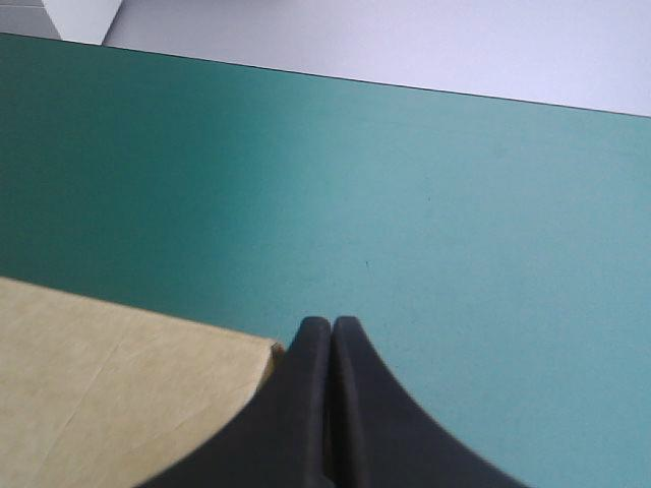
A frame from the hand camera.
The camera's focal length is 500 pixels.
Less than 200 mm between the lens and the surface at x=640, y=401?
no
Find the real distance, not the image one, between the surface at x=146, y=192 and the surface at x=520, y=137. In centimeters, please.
36.2 cm
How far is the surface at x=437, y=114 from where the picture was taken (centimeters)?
51.5 cm
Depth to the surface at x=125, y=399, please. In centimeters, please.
18.6 cm
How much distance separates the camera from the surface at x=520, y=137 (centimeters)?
49.8 cm
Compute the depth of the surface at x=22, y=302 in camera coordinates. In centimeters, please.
21.2 cm
